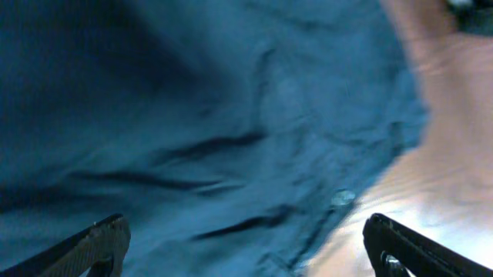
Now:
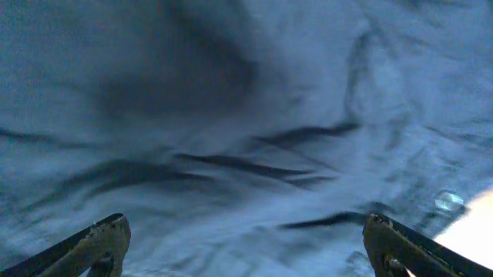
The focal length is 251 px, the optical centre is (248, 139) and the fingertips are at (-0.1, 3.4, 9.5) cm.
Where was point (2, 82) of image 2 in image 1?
out of view
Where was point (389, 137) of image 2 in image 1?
[294, 144]
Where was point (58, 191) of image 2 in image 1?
out of view
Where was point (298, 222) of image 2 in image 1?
[211, 231]
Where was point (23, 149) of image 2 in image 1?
out of view
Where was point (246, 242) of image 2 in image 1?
[157, 258]
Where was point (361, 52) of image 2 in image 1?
[265, 68]
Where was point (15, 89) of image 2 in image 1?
out of view
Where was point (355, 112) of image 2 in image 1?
[262, 123]
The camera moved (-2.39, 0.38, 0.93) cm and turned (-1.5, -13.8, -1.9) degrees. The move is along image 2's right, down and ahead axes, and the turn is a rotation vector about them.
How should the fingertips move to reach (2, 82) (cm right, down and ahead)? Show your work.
Match in image 1: out of view, so can't triangulate
Estimated depth: about 15.7 cm
Right of the camera: about -15.6 cm
Down from the camera: about -3.6 cm
Offset = (right, down, depth) - fingertips = (-15.6, -3.6, 15.7) - (-0.1, 3.4, 9.5) = (-15.5, -7.0, 6.2) cm
Between the fingers? no
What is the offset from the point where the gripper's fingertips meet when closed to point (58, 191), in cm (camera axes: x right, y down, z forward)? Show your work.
Match in image 1: out of view, so can't triangulate
Estimated depth: about 16.3 cm
Right of the camera: about -12.6 cm
Down from the camera: about 3.4 cm
Offset = (right, down, depth) - fingertips = (-12.6, 3.4, 16.3) - (-0.1, 3.4, 9.5) = (-12.5, 0.0, 6.8) cm
Between the fingers? no
